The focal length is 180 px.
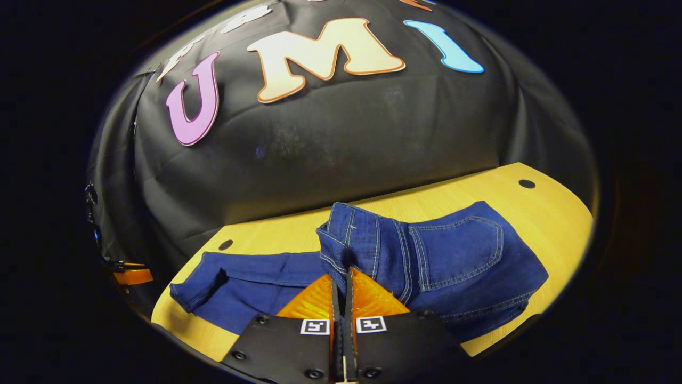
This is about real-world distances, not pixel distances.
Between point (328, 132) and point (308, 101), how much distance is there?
0.097 meters

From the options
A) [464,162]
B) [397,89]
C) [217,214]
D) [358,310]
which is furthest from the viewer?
[217,214]

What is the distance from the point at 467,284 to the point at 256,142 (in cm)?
48.9

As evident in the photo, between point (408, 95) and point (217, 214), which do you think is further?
point (217, 214)

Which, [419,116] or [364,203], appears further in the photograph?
[364,203]

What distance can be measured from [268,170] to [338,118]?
223 mm

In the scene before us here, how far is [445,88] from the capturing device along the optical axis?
0.927ft

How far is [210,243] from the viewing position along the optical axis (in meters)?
0.455

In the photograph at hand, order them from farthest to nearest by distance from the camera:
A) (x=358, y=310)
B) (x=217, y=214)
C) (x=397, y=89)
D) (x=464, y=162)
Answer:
(x=217, y=214) → (x=464, y=162) → (x=397, y=89) → (x=358, y=310)

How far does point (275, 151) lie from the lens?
374 mm

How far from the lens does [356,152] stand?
14.81 inches

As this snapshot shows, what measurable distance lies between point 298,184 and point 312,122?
182mm

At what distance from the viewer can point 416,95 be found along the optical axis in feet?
0.996

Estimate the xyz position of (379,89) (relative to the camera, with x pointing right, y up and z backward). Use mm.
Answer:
(84, 271, -305)

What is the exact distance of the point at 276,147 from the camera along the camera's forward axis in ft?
1.211

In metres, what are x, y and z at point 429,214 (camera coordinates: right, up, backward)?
(0.185, -0.043, -0.321)

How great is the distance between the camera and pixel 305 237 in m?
0.396

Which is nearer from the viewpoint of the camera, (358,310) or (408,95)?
(358,310)

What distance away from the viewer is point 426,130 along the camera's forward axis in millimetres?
340

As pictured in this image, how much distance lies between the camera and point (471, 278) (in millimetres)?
121

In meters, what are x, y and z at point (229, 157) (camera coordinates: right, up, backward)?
(-0.299, 0.119, -0.372)

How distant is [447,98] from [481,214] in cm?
32.9

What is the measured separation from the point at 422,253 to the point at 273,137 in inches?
15.45
